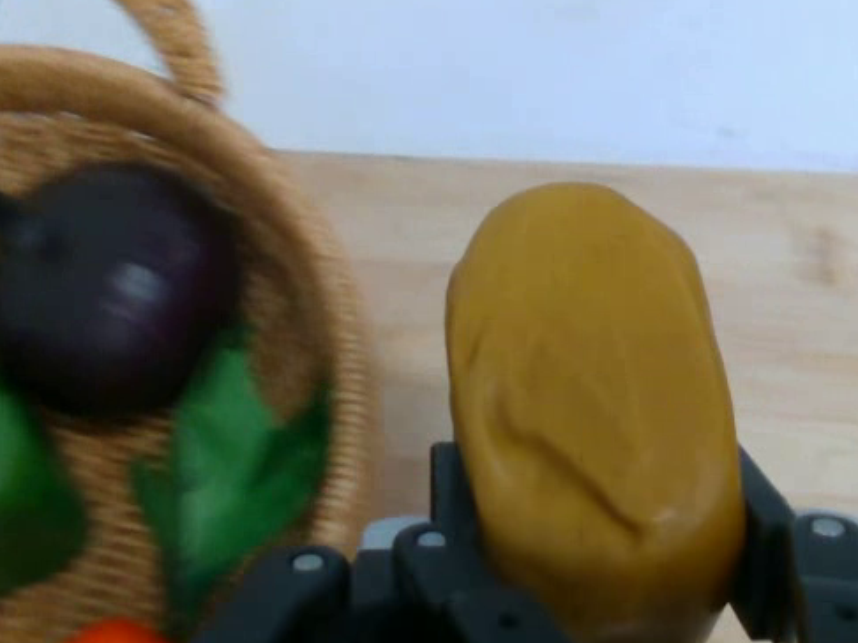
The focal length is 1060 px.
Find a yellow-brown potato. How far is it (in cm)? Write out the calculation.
Location: (595, 419)
Opposite edges: (457, 441), (732, 406)
Span in pixels = √((732 - 457)² + (441 - 406)²) = 277 px
Actual span ≈ 4.2 cm
Distance from the camera = focal length × actual span / span in pixels = 1060 × 4.2 / 277 = 16.1 cm
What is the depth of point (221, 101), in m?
0.319
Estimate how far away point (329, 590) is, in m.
0.138
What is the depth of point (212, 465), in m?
0.314
